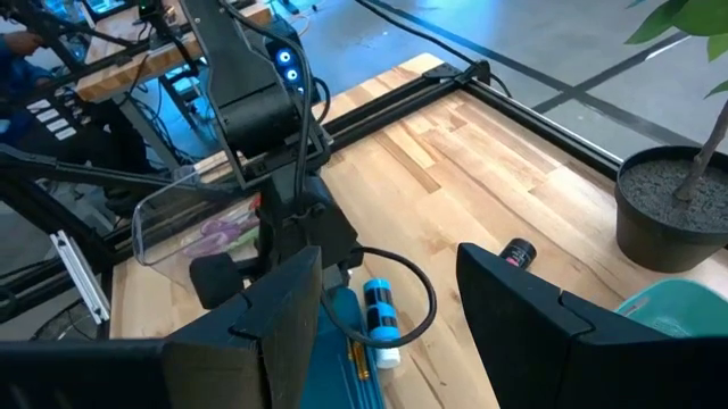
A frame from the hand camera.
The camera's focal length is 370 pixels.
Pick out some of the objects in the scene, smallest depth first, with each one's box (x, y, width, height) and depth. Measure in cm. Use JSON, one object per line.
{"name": "teal plastic bowl", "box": [615, 278, 113, 59], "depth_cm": 35.9}
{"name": "green potted plant", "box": [615, 0, 113, 273], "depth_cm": 37.1}
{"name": "black plant pot", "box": [615, 147, 113, 126], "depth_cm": 37.2}
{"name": "blue pencil case", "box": [300, 289, 84, 120], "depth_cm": 40.8}
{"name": "clear plastic bin", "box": [132, 159, 126, 134], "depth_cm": 64.1}

